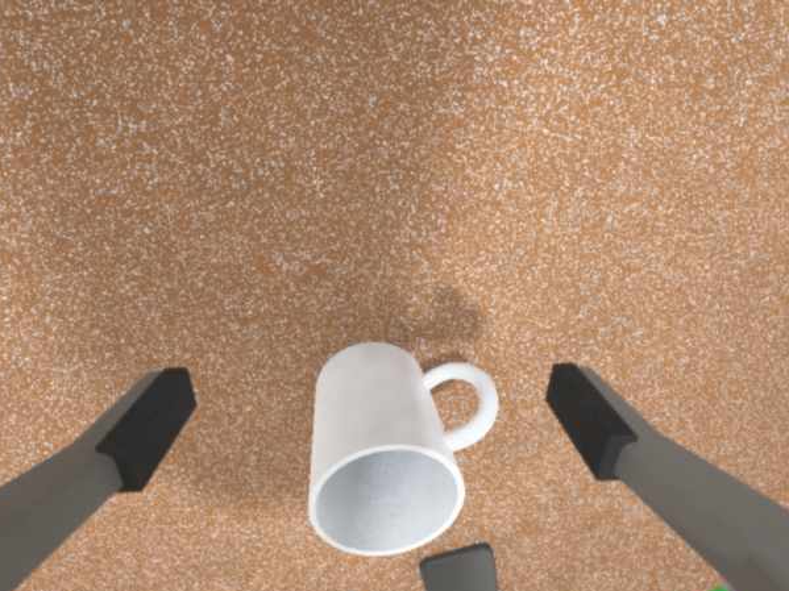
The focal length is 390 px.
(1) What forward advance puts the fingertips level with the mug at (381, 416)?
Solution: ~66 millimeters
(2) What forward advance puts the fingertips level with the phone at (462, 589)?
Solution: ~141 millimeters
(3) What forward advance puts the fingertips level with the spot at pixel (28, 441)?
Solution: ~121 millimeters
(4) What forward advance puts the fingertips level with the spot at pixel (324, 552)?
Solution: ~137 millimeters
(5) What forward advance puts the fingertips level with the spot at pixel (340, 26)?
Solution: ~141 millimeters
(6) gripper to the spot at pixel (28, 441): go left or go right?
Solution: left
